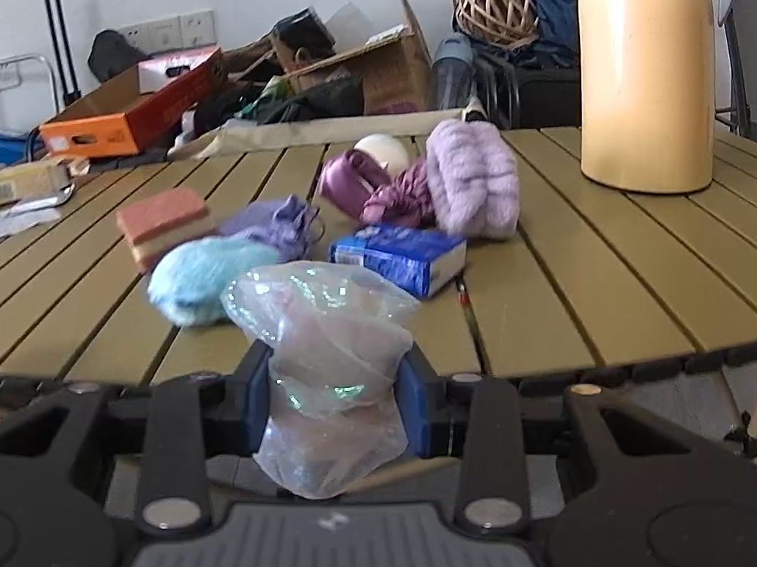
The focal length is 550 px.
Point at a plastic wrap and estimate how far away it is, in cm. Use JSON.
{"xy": [335, 336], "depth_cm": 13.1}
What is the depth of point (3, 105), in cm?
135.4
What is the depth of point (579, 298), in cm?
30.7
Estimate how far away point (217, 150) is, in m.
0.817
